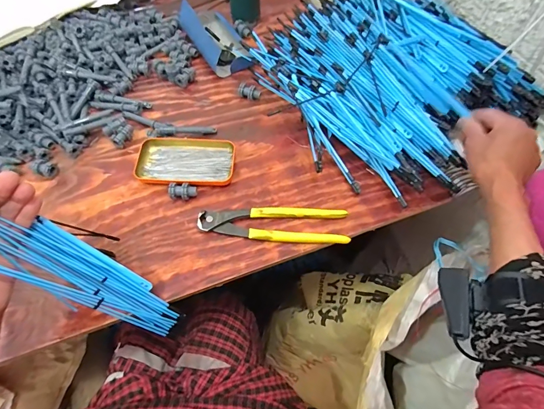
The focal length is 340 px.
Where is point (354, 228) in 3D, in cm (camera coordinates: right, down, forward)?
(11.5, 3.4, 47.4)

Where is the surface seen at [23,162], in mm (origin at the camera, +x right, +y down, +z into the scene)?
(-390, -65, 520)

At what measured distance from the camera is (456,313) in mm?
354

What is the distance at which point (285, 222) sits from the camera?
479mm

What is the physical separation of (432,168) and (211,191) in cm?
31.5

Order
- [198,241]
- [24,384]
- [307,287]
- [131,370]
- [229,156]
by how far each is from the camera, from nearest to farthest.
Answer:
[198,241], [229,156], [131,370], [24,384], [307,287]

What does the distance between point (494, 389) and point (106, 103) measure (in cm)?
64.0

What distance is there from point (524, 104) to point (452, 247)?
0.252m

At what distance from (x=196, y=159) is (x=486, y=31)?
22.28 inches

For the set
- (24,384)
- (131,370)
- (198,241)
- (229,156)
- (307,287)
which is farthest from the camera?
(307,287)

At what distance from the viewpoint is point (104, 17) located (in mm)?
688

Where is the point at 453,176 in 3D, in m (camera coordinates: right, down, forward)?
(0.285, -0.045, 0.535)

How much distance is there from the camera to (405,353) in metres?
0.683

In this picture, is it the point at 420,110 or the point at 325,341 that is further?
the point at 325,341

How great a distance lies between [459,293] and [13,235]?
463 mm

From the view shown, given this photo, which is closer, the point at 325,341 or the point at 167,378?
the point at 167,378

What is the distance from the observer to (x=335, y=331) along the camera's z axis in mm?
689

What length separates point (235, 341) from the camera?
61.3 centimetres

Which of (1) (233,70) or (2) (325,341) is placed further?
(2) (325,341)

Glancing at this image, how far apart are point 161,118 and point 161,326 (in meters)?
0.336

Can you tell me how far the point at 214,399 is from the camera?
0.538m

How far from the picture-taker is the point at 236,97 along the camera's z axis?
60.5 centimetres

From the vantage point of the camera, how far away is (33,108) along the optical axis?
55.0cm
